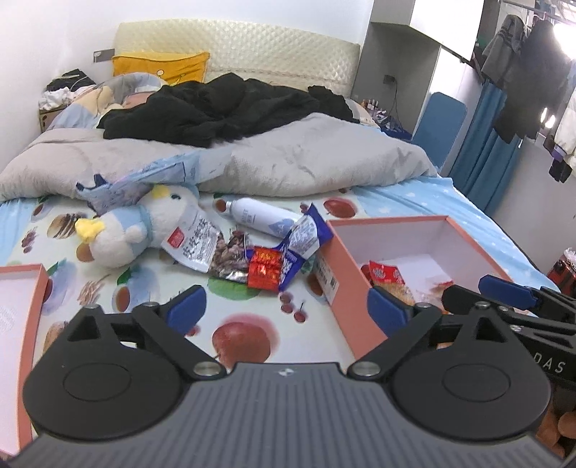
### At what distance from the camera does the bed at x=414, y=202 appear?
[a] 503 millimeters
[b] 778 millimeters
b

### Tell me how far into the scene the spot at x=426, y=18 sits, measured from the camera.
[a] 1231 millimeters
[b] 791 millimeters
a

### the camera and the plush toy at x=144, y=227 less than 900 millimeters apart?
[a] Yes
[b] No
a

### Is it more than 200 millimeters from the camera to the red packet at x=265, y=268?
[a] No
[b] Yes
b

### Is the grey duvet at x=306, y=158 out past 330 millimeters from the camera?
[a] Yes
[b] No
a

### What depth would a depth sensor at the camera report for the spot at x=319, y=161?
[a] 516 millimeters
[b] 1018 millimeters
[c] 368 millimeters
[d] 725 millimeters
d

